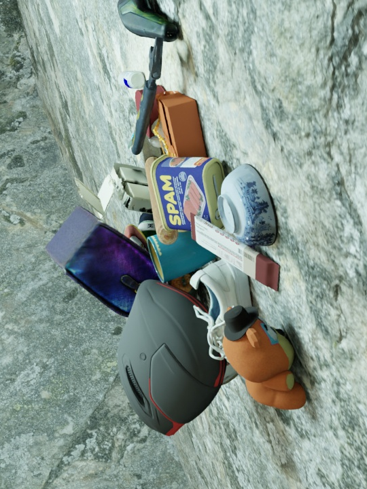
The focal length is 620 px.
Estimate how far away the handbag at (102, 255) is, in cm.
120.4
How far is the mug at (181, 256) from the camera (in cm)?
109.8
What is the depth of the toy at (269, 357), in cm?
87.6
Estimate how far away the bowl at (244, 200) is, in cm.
81.3
